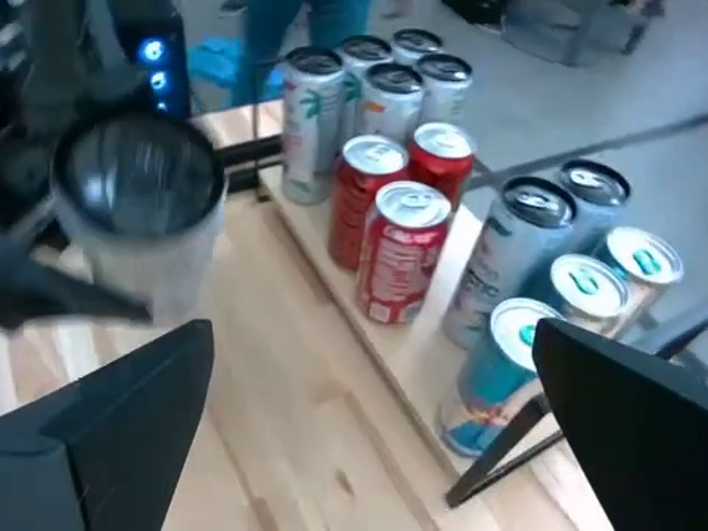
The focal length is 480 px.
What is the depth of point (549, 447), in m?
0.420
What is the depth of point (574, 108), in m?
2.610
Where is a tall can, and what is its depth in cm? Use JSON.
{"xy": [527, 226], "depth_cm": 32.1}
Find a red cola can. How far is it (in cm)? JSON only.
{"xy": [373, 162], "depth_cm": 39.9}
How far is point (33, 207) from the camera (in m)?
0.238
